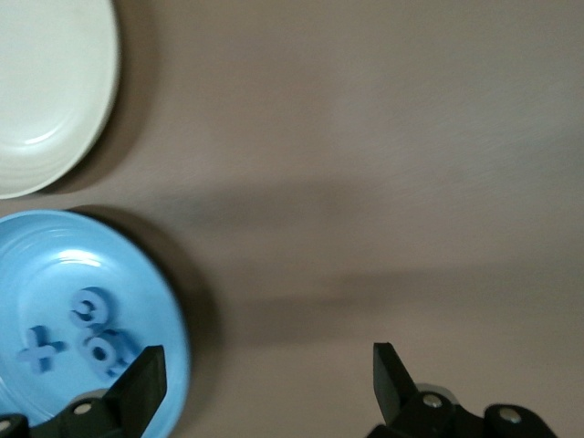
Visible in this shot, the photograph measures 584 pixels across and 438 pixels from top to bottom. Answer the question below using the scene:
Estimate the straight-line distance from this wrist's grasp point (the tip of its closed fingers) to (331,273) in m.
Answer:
0.08

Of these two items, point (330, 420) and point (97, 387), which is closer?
point (330, 420)

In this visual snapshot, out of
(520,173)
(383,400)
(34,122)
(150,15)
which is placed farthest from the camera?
(34,122)

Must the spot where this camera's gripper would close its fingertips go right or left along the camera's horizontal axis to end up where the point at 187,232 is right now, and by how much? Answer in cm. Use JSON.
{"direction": "left", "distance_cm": 6.3}

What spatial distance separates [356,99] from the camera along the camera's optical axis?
21.7 cm

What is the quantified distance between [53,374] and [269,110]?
0.856 ft

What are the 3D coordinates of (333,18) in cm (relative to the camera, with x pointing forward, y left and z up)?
(21.3, -2.4, 12.3)

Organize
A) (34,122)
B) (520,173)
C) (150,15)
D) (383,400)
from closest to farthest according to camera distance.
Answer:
(383,400) < (520,173) < (150,15) < (34,122)

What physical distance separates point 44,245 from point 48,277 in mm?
26

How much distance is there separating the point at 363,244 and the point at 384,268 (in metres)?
0.02

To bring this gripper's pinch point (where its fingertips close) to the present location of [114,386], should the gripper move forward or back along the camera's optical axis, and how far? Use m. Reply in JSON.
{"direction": "back", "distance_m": 0.048}

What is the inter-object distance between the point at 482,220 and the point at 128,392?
20.5 centimetres

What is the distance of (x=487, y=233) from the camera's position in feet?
0.71

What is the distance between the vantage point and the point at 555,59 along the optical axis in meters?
0.20

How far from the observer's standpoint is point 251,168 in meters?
0.23

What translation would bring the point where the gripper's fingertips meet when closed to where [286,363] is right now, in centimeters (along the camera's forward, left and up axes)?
(8.2, -0.6, -4.0)

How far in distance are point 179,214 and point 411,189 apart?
155 mm

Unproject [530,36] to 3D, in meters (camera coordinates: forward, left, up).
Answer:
(0.199, -0.134, 0.105)

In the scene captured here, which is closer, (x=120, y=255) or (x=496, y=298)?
(x=496, y=298)

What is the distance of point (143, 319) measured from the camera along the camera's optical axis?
25.2cm

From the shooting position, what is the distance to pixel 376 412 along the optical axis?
0.24 metres

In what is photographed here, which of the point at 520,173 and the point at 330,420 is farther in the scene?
the point at 330,420

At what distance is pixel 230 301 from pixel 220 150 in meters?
0.10

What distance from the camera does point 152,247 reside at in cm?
25.0

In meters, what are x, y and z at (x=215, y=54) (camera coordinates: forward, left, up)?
(0.227, 0.051, 0.107)

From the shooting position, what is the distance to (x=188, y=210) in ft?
0.80

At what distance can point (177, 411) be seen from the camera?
240 millimetres
